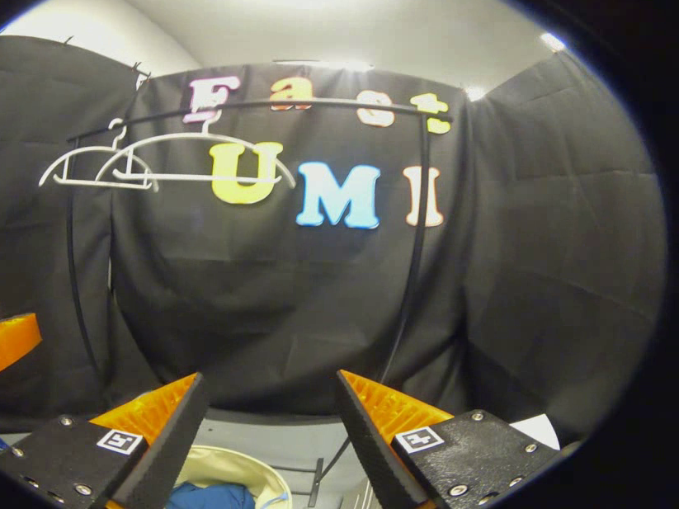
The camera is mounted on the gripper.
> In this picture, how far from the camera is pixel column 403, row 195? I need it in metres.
Depth: 1.139 metres.
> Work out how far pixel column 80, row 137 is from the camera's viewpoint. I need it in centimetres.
Roughly 35.2 centimetres.
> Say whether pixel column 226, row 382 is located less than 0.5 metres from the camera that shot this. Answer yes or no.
no
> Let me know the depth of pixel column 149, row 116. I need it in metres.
Close to 0.377 metres.
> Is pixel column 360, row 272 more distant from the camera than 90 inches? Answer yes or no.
no
